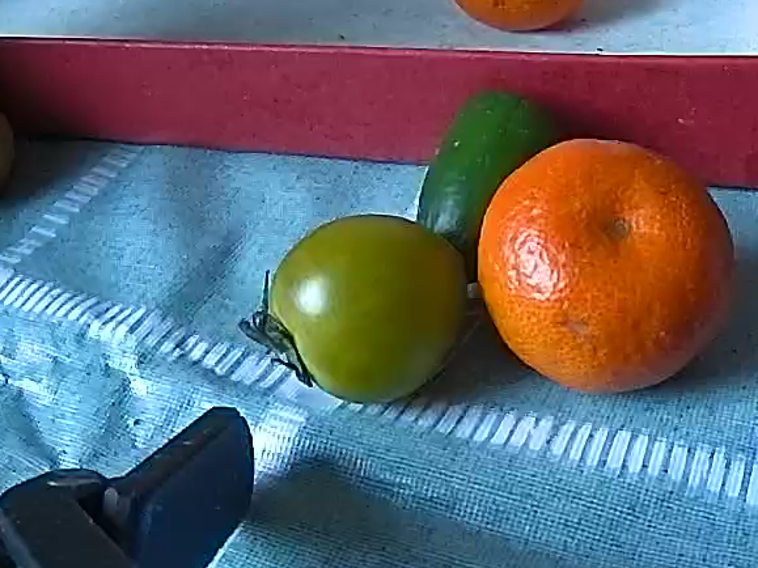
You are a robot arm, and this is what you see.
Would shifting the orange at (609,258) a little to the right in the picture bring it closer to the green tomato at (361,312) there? no
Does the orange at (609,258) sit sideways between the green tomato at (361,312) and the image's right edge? yes
